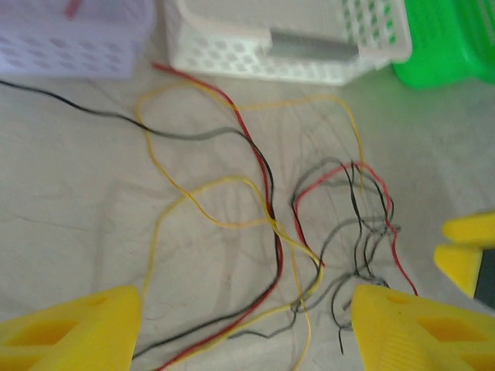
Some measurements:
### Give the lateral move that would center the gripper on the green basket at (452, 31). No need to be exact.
right 19 cm

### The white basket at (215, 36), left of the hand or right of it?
left

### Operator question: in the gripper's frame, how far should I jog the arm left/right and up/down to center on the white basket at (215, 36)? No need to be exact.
left 2 cm / up 7 cm

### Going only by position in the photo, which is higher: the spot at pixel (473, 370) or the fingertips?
the fingertips

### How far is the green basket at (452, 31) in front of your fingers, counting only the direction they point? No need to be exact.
24 cm

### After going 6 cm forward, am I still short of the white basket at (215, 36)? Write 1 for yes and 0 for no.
1

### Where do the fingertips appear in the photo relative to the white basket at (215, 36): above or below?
below

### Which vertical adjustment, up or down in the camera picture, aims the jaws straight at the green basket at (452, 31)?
up

